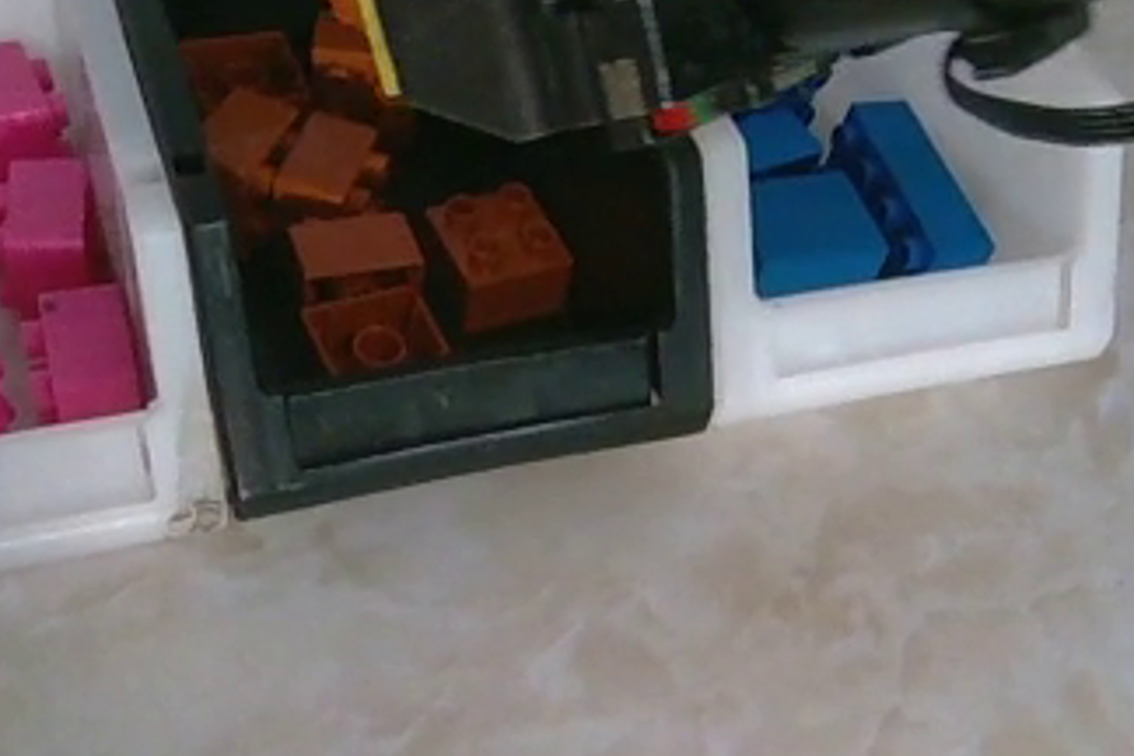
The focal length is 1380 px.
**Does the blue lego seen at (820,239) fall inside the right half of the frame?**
yes

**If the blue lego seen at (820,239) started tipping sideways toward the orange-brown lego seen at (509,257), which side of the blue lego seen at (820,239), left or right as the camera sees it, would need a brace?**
left

